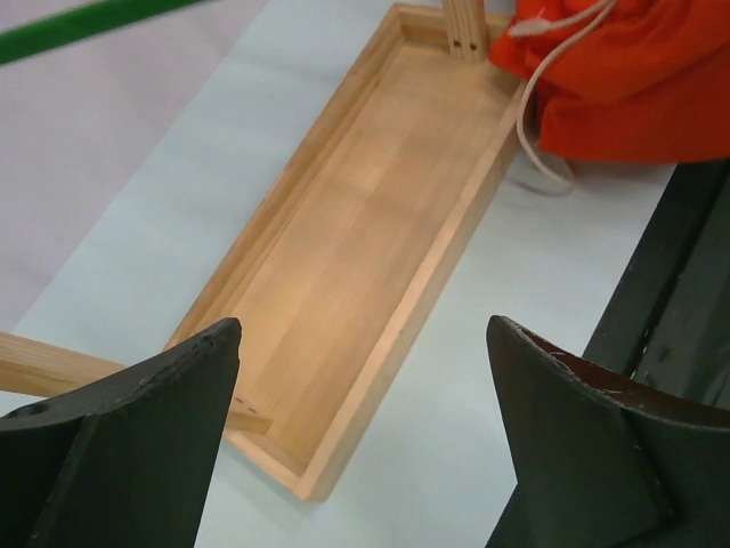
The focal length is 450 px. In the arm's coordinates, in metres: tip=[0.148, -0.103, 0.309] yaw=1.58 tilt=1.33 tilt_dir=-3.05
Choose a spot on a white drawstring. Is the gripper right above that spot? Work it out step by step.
White drawstring: at (536, 25)
Where the gripper would land: (474, 426)
Gap right in the image ≈ 0.111 m
Gap up in the image ≈ 0.351 m
Image right, in the arm's axes = (cos(yaw), sin(yaw)) = (cos(1.58), sin(1.58)) = (-0.009, 1.000)
Image up, in the arm's axes = (-sin(yaw), cos(yaw)) = (-1.000, -0.009)
Move = gap right × image right + gap up × image up = 0.111 × (-0.009, 1.000) + 0.351 × (-1.000, -0.009) = (-0.352, 0.108) m
New position = tip + move = (0.148, -0.103) + (-0.352, 0.108) = (-0.204, 0.005) m
Length of the move = √((-0.352)² + 0.108²) = 0.368 m
Lined up (within 0.02 m)? 0.368 ≥ 0.02, so no
